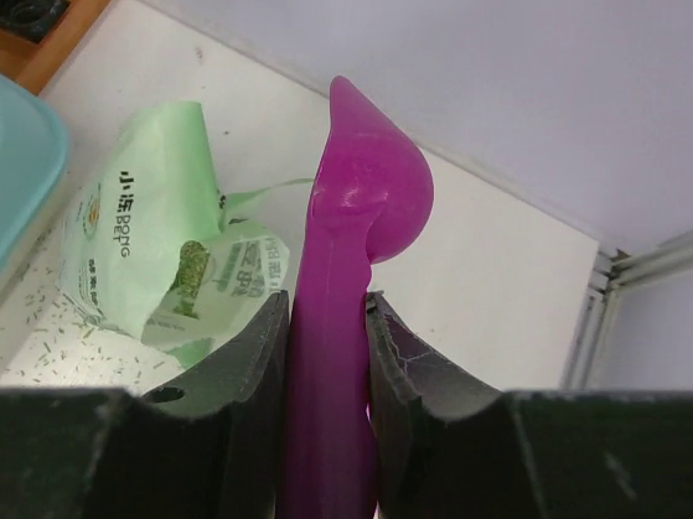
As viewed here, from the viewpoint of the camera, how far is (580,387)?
66.7 centimetres

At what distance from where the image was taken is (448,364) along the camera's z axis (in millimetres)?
92

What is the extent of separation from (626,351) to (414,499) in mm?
709

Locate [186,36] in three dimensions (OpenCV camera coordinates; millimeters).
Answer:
(-236, -329, 696)

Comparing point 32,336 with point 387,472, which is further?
point 32,336

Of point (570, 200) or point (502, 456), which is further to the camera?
point (570, 200)

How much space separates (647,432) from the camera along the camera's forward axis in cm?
3.4

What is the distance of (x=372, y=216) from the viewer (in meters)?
0.165

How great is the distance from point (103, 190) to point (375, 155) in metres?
0.290

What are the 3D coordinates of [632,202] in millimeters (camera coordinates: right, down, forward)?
(371, -74, 629)

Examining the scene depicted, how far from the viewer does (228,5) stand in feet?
2.098

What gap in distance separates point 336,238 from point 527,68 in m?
0.470

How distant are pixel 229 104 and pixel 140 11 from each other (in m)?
0.204

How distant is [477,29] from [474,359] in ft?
1.293

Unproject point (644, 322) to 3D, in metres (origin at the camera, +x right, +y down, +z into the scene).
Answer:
(0.403, 0.085, 0.661)

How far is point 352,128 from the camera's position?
177mm

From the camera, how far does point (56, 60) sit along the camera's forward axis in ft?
2.068

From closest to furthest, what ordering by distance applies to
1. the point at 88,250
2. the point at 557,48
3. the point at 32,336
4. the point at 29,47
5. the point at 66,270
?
the point at 88,250
the point at 66,270
the point at 557,48
the point at 32,336
the point at 29,47

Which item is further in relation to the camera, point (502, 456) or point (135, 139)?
point (135, 139)

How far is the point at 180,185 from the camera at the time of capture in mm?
350

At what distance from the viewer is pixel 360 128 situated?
178 mm

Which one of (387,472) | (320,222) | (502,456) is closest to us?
(502,456)

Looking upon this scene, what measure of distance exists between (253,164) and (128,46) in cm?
25.6
